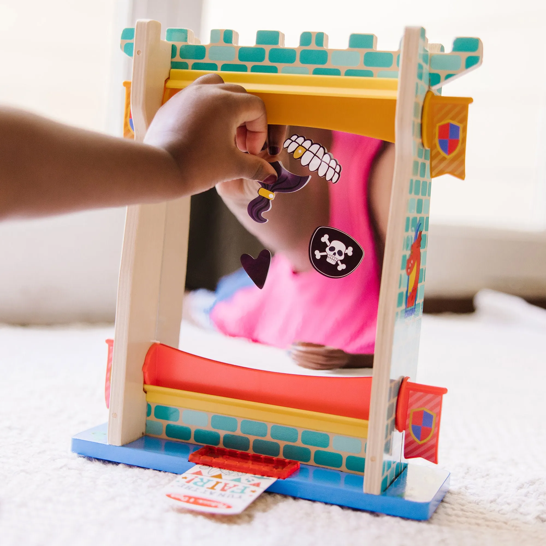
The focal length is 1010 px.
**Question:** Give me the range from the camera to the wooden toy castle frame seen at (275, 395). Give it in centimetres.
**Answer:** around 83.4 cm

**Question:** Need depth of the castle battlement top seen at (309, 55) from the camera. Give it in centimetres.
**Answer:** around 81.0 cm

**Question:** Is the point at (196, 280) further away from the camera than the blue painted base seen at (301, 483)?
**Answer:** yep

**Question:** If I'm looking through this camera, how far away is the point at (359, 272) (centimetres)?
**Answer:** around 83.0 cm

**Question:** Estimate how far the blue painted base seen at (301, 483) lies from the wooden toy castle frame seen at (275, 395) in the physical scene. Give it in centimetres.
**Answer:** around 8.8 cm

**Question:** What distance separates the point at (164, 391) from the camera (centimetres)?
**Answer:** around 85.6 cm

